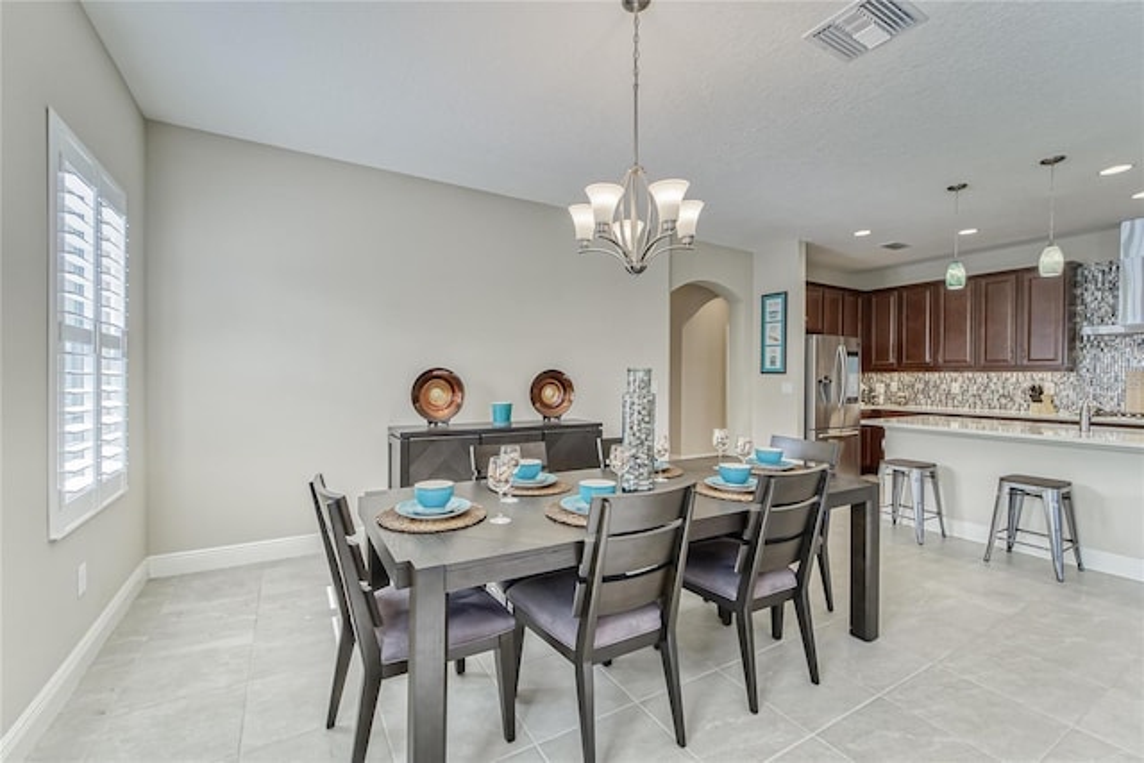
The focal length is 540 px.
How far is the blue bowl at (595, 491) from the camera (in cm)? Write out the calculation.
Endpoints: (578, 496), (615, 481)
Real size ~ 16.6 cm
Size in the image = sqrt((615 - 578)**2 + (496 - 481)**2) = 40 px
Depth = focal length * real size / size in the image = 540 * 16.6 / 40 = 224.1 cm
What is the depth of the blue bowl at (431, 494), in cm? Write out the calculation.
Endpoints: (413, 493), (454, 493)
Real size ~ 15.0 cm
Size in the image = 454 - 413 = 41 px
Depth = focal length * real size / size in the image = 540 * 15.0 / 41 = 197.6 cm
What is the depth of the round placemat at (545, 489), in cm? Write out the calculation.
Endpoints: (511, 493), (571, 485)
Real size ~ 27.5 cm
Size in the image = sqrt((571 - 511)**2 + (493 - 485)**2) = 61 px
Depth = focal length * real size / size in the image = 540 * 27.5 / 61 = 243.4 cm
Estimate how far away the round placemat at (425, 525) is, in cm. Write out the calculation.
Endpoints: (376, 523), (486, 517)
Real size ~ 38.9 cm
Size in the image = sqrt((486 - 376)**2 + (523 - 517)**2) = 110 px
Depth = focal length * real size / size in the image = 540 * 38.9 / 110 = 191.0 cm
